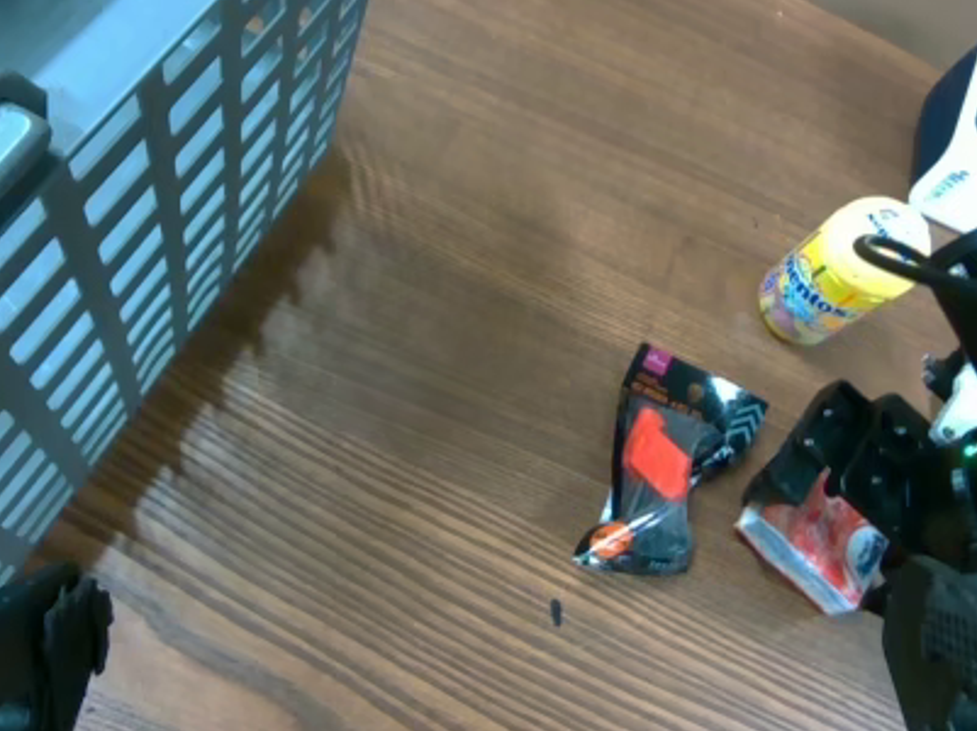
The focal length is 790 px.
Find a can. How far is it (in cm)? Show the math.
Pixel: (824, 286)
Opposite edges: (763, 314), (925, 219)
Size in the image = √((925 - 763)² + (314 - 219)²) = 188 px
Real size ≈ 10.6 cm
Distance from the camera = focal length × real size / size in the image = 790 × 10.6 / 188 = 44.5 cm
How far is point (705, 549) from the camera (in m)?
0.434
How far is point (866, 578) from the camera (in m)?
0.400
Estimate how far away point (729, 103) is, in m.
0.588
